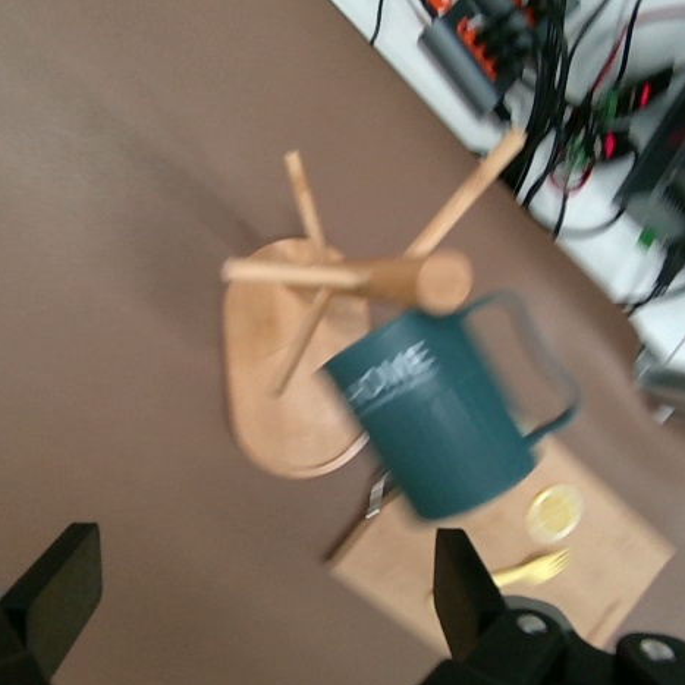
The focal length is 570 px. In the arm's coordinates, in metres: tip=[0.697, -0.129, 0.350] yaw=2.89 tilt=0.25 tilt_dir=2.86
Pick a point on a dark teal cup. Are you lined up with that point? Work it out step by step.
Dark teal cup: at (418, 383)
Where the gripper would land: (193, 380)
Gap right in the image ~ 0.081 m
Gap up in the image ~ 0.036 m
Image right, in the arm's axes = (cos(yaw), sin(yaw)) = (cos(2.89), sin(2.89)) = (-0.969, 0.249)
Image up, in the arm's axes = (-sin(yaw), cos(yaw)) = (-0.249, -0.969)
Move = gap right * image right + gap up * image up = 0.081 * (-0.969, 0.249) + 0.036 * (-0.249, -0.969) = (-0.087, -0.015) m
Goal = tip + move = (0.697, -0.129) + (-0.087, -0.015) = (0.610, -0.144) m
Distance to move = sqrt((-0.087)**2 + (-0.015)**2) = 0.088 m
Lined up (within 0.02 m)? 0.088 >= 0.02, so no
